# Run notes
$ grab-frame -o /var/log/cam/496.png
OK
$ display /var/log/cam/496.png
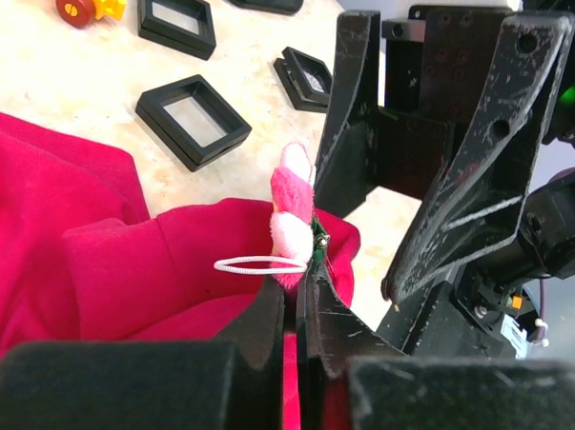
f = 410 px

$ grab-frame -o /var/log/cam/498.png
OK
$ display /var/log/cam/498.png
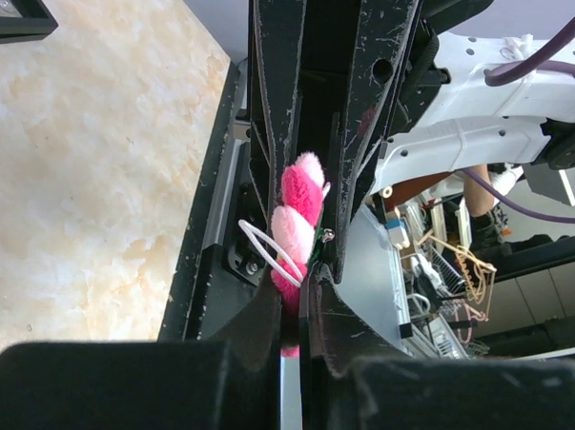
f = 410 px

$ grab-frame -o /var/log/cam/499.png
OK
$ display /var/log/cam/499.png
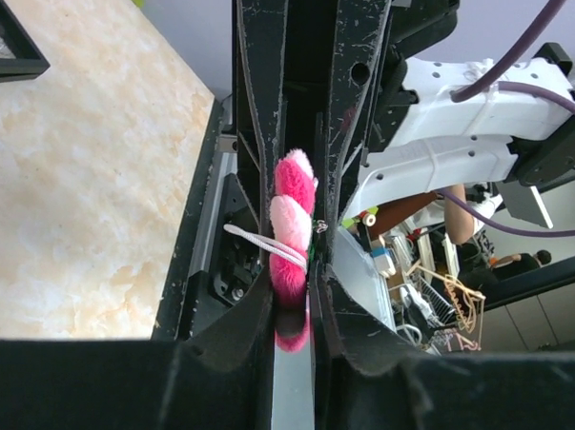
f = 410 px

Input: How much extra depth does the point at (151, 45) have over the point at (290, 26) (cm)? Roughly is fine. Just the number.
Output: 38
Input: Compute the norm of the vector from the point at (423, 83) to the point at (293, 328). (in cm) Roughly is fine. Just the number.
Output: 27
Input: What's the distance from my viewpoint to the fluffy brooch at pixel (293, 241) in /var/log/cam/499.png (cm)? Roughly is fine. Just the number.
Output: 12
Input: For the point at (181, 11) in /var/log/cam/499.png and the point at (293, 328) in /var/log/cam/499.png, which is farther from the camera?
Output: point at (181, 11) in /var/log/cam/499.png
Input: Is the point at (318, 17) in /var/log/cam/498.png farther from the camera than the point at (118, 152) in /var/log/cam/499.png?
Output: Nope.
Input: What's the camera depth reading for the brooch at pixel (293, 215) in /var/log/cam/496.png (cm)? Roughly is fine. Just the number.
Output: 12
